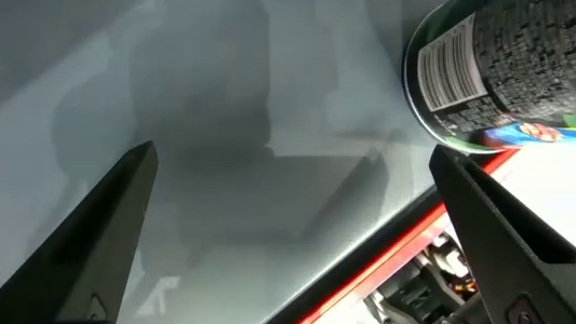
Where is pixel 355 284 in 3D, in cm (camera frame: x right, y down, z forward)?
(2.7, 5.0, 14.3)

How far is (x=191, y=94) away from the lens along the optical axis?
14.4cm

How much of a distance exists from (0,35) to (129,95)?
0.191ft

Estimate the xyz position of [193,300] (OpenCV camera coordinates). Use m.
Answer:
(-0.038, 0.056, 0.137)

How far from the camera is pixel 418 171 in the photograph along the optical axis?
0.497 feet

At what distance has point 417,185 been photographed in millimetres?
151

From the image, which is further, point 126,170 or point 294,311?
point 294,311

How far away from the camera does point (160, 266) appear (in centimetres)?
13.7

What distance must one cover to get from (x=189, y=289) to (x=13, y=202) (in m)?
0.079

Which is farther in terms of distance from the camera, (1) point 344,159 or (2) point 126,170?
(1) point 344,159

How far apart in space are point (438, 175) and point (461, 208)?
0.020 meters

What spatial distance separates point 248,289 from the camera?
0.139 meters

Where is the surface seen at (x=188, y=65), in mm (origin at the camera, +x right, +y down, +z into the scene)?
(-41, -40, 145)

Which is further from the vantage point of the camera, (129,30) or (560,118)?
(129,30)

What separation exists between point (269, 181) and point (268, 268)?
0.035 m

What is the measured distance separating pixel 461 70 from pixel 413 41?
0.036 m

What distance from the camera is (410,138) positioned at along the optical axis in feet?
0.499

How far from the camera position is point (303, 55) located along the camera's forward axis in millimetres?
150

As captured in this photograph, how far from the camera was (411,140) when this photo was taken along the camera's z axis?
5.99 inches

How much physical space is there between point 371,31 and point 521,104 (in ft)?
0.231

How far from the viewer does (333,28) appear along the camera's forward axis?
15.2 cm
